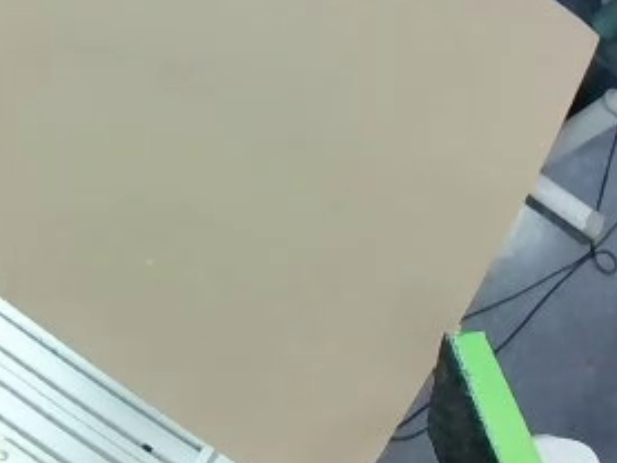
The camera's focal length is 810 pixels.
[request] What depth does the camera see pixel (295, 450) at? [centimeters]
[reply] about 71.0 centimeters
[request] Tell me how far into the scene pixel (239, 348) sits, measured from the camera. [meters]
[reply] about 0.717 meters
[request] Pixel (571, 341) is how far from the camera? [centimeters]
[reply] about 176.3 centimeters
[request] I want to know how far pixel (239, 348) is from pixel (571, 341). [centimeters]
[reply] about 124.5 centimeters
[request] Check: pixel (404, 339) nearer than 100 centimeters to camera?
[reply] yes
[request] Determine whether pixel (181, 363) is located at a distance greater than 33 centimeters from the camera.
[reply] yes
